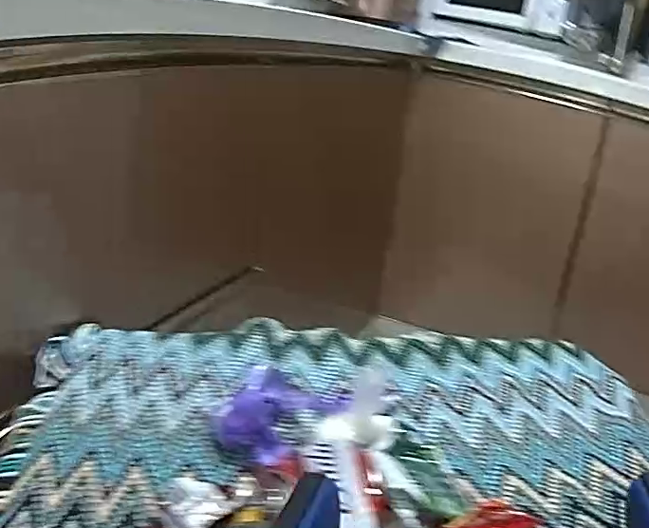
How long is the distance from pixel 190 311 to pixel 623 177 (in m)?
0.930

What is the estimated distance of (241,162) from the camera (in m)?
0.791

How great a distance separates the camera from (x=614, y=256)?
3.897 feet

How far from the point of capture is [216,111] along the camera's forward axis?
0.704 m

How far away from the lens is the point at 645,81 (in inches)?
58.01

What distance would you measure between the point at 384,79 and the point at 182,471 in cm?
92.4

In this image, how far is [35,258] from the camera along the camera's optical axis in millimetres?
511

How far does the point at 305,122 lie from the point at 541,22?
41.51 inches

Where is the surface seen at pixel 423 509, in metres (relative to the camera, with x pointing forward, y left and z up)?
(0.324, -0.055, -0.147)

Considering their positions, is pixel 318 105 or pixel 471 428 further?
pixel 318 105

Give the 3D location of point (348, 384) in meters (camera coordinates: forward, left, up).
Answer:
(0.535, -0.021, -0.111)

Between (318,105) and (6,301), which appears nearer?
(6,301)

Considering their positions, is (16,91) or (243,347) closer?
(16,91)

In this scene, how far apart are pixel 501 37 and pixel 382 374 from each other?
144.8 centimetres

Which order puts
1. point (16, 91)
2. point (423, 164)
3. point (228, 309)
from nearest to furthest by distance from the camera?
1. point (16, 91)
2. point (228, 309)
3. point (423, 164)

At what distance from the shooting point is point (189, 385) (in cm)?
50.8

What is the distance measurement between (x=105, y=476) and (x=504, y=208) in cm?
109.5

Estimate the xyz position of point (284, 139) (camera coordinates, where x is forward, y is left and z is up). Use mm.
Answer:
(873, 66, 187)

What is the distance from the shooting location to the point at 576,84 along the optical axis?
1128 mm

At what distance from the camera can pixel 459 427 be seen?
48.3 centimetres

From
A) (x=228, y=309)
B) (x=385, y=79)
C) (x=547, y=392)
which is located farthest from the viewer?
(x=385, y=79)

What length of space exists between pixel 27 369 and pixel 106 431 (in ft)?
0.502

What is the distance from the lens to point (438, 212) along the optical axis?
135.8 centimetres
